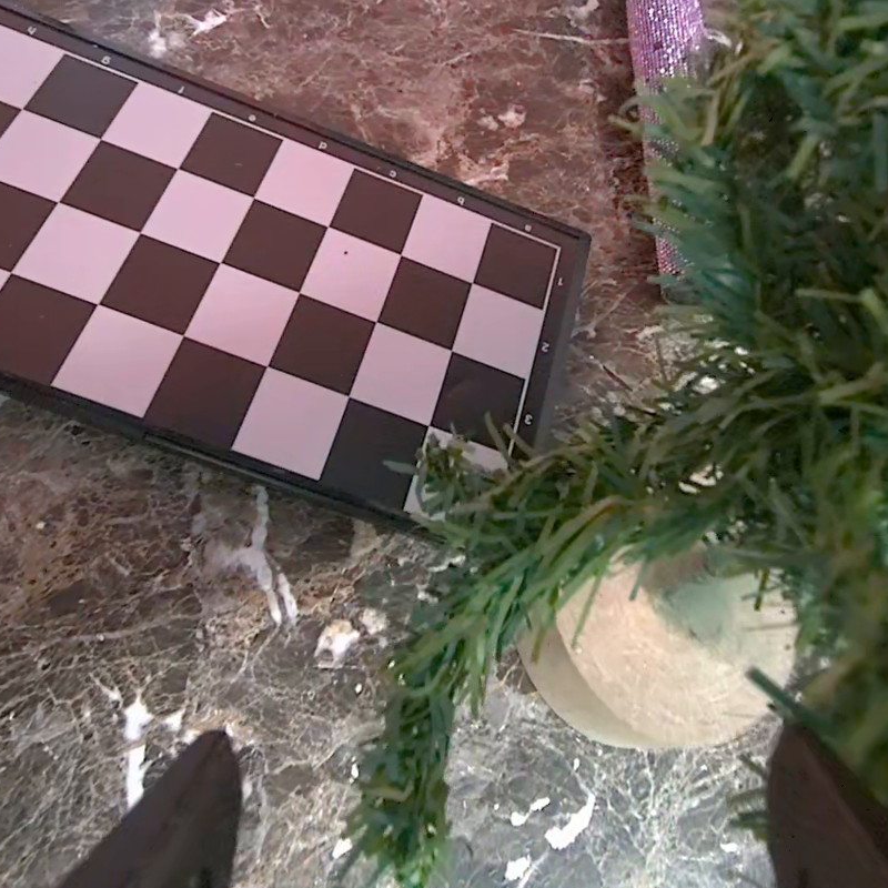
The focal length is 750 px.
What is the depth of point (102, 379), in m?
0.26
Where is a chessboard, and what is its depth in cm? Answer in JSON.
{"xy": [70, 226], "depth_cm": 28.1}
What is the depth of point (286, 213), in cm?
30.6
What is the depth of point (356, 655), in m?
0.27
